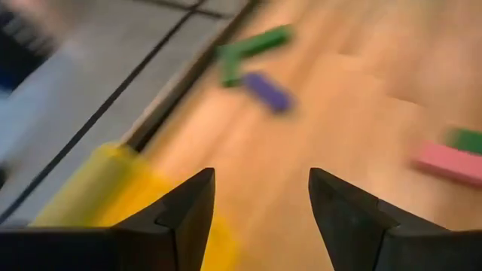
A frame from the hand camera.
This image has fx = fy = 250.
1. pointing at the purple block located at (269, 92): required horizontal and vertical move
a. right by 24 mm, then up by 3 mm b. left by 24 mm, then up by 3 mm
a
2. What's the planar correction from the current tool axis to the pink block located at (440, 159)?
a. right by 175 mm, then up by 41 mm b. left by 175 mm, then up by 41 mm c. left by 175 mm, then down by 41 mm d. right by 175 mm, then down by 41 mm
d
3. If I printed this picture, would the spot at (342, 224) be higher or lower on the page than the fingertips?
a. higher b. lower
b
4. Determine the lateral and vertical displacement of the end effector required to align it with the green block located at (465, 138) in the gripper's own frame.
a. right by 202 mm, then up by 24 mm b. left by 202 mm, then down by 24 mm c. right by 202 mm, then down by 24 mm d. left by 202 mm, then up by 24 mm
c
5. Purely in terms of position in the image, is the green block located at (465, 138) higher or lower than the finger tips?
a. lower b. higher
b
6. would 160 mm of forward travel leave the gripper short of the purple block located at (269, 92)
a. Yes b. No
a
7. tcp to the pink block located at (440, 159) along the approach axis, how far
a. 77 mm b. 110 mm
b
